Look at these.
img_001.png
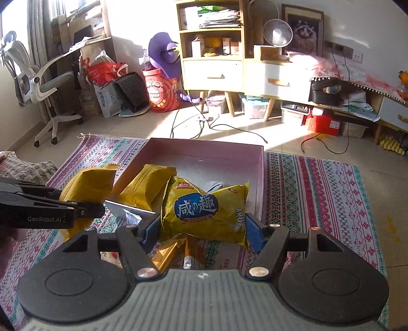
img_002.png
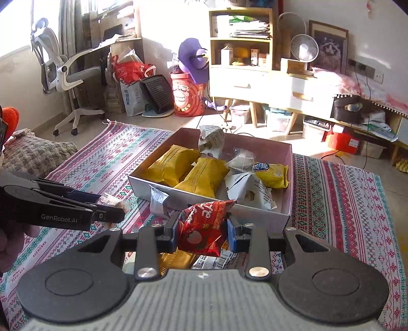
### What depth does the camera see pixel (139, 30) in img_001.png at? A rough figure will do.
roughly 1.15 m

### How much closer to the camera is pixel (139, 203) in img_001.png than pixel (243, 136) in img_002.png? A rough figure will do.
0.09 m

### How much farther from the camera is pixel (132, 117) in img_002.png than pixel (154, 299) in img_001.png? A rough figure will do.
1.46 m

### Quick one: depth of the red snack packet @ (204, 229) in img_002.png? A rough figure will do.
roughly 0.12 m

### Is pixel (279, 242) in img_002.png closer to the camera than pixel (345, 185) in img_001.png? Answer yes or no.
yes

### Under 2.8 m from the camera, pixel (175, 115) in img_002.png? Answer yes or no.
yes

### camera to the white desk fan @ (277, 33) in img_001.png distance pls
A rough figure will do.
roughly 0.82 m

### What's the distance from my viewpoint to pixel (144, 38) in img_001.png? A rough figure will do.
roughly 1.20 m

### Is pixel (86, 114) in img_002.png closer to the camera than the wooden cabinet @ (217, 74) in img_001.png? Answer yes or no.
no

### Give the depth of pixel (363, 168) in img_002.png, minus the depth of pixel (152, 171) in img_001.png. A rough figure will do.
0.50 m

